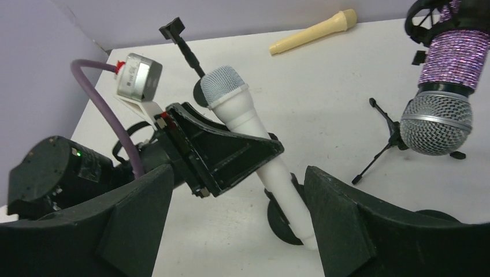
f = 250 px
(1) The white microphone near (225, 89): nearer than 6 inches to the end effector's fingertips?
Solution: yes
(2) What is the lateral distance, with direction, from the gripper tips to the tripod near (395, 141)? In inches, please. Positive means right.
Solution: 11.4
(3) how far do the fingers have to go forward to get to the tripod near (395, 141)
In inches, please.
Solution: 8.3
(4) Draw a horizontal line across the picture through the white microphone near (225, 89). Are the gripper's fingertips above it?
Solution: no
